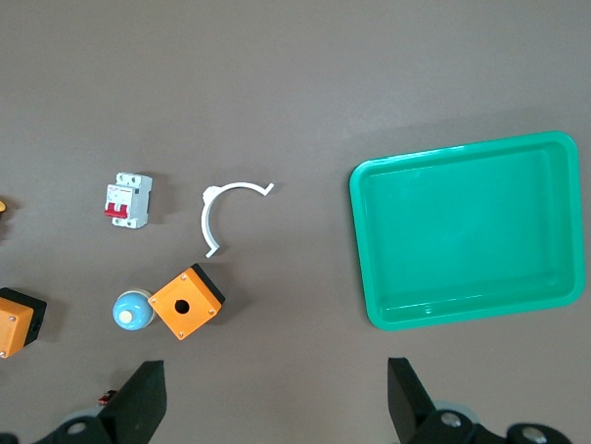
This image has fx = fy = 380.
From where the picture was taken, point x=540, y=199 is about 0.568 m away.
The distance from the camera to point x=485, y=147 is 0.543 m.
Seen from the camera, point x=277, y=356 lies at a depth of 0.619 m.
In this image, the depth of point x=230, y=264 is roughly 0.602 m.
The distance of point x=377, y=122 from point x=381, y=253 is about 0.200 m.
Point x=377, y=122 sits 0.564 m from the camera.
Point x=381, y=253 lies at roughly 0.589 m from the camera.
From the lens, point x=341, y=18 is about 0.547 m away.
